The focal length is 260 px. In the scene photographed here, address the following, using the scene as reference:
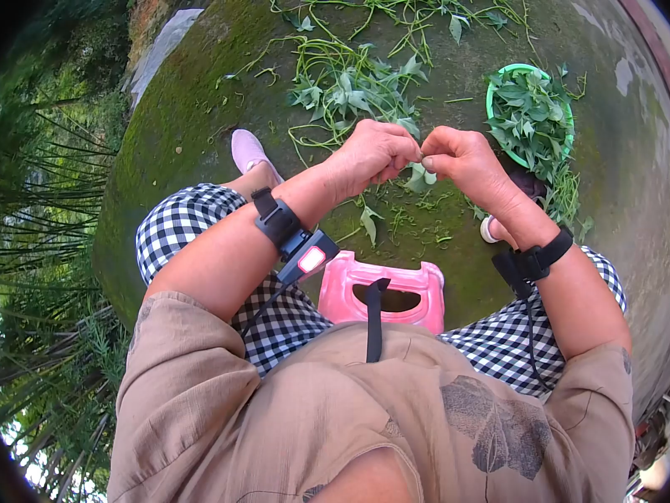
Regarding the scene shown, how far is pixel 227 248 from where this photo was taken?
0.228 metres

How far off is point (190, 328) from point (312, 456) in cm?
14.6

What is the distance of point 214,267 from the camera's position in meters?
0.223

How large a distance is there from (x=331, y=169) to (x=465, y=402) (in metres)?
0.265

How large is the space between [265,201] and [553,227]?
308mm

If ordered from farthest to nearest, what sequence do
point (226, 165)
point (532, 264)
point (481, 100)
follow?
point (226, 165) → point (481, 100) → point (532, 264)

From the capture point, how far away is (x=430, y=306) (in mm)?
559

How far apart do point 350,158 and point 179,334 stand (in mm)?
238

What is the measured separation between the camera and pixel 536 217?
208 millimetres

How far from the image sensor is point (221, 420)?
145 mm

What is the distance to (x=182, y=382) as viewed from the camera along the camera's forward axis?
0.151 meters

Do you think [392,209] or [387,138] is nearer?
[387,138]

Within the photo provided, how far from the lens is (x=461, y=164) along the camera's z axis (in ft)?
0.794

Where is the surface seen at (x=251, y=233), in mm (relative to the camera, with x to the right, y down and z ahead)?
(-80, -17, 238)

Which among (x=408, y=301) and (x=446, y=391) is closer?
(x=446, y=391)

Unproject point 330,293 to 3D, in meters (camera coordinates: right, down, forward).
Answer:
(-0.010, 0.099, 0.599)

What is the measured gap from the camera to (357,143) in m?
0.265

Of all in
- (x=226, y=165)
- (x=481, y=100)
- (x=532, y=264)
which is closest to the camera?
(x=532, y=264)

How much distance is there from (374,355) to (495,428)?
0.526 feet

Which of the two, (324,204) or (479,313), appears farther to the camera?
(479,313)

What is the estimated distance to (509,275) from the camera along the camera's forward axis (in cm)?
27.6

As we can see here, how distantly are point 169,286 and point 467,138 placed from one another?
13.33 inches

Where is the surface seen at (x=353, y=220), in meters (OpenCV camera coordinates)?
(0.051, -0.086, 0.724)
